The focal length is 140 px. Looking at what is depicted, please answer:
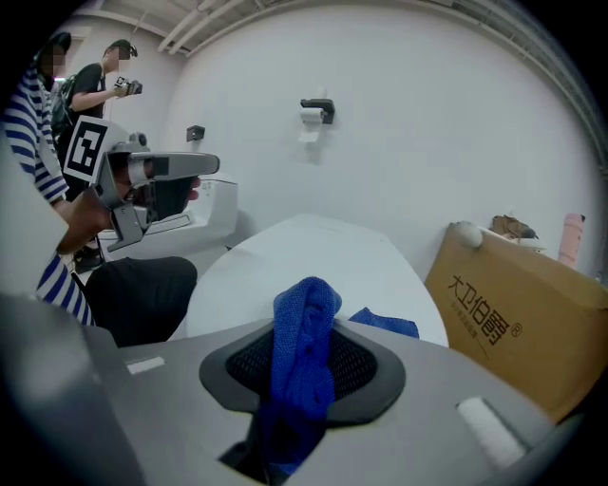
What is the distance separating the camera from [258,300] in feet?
0.53

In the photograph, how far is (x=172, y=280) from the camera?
0.944 ft

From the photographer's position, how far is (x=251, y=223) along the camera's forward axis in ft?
3.29

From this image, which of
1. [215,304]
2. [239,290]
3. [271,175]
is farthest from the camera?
[271,175]

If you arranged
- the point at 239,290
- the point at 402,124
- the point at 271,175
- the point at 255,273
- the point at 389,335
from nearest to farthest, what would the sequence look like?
1. the point at 389,335
2. the point at 239,290
3. the point at 255,273
4. the point at 402,124
5. the point at 271,175

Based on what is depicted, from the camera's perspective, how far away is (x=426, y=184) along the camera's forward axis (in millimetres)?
577

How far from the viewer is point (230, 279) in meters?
0.18

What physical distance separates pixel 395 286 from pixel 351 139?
768 mm

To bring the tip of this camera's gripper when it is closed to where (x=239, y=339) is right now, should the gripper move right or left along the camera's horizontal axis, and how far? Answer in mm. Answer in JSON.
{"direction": "left", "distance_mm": 29}

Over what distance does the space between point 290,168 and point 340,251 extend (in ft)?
2.25

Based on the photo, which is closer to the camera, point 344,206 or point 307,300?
point 307,300

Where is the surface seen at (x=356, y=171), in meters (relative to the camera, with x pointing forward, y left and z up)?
(0.686, -0.276, 0.391)

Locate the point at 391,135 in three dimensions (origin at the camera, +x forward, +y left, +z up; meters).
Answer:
(0.567, -0.453, 0.571)

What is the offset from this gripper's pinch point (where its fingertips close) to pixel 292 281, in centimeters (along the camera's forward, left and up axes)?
(10.0, 1.1, 0.0)

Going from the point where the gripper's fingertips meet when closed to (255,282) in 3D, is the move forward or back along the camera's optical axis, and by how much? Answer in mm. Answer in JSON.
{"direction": "forward", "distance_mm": 84}

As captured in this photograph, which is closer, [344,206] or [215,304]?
[215,304]

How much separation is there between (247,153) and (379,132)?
2.760 feet

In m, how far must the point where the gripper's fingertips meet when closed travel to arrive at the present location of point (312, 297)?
0.03

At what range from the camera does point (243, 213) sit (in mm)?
1005

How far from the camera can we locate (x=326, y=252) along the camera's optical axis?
31.9 centimetres

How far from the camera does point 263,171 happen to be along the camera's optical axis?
0.86 metres

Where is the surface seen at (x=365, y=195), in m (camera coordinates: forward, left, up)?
(0.705, -0.322, 0.266)

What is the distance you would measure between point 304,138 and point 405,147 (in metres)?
0.53

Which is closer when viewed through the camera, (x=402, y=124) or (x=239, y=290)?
(x=239, y=290)

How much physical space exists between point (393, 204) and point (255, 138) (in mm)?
967

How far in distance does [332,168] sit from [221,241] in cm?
77.9

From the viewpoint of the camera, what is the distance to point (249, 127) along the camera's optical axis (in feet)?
2.65
